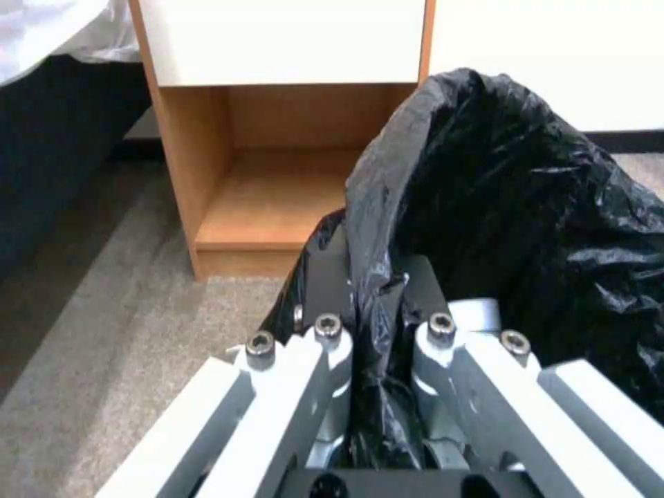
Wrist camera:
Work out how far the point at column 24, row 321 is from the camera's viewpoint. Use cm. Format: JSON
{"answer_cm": 57.8}
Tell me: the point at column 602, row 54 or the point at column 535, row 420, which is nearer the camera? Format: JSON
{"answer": "point at column 535, row 420"}
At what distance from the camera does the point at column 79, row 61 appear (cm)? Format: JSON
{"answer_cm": 46.5}
